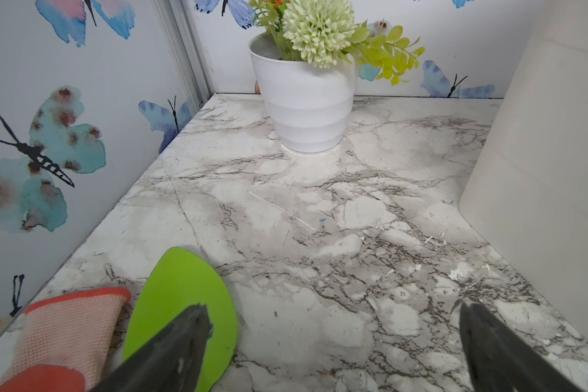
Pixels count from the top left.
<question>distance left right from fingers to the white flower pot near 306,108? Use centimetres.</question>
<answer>Left: 2.3 centimetres</answer>
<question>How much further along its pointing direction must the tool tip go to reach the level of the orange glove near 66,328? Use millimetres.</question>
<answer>Approximately 48 millimetres</answer>
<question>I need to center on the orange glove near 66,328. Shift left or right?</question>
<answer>Left</answer>
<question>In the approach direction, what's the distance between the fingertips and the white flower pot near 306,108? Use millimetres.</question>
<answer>Approximately 214 millimetres</answer>
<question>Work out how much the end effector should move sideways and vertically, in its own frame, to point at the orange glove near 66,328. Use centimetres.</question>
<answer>Left: 17.8 centimetres, then down: 8.0 centimetres</answer>
